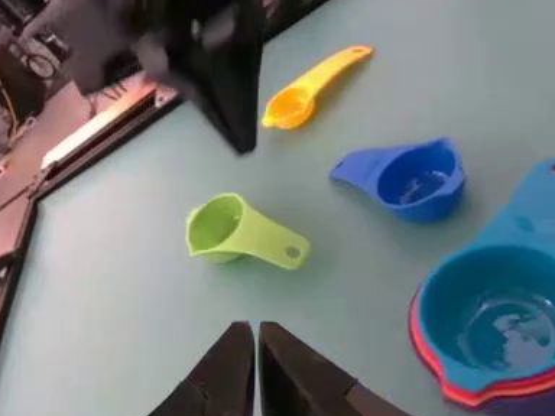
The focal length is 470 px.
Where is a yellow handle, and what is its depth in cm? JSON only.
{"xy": [312, 81], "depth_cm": 48.3}
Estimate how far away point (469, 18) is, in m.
0.421
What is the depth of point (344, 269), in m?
0.357
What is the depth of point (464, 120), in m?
0.363
